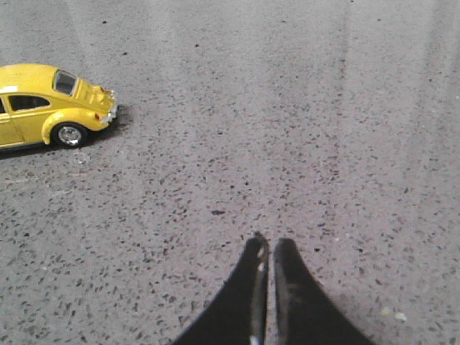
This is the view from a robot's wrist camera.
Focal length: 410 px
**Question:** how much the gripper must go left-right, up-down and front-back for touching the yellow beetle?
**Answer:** left by 12.0 cm, up by 1.7 cm, forward by 12.4 cm

